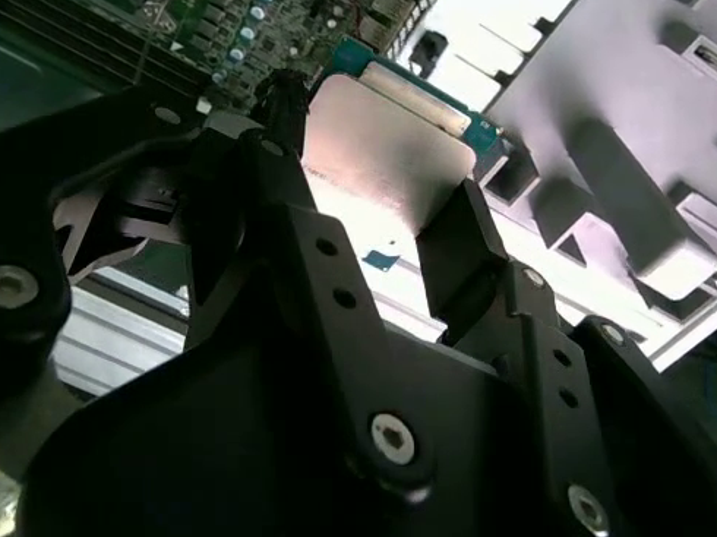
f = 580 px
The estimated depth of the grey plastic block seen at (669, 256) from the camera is 26 centimeters.
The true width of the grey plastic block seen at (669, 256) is 3 centimeters.
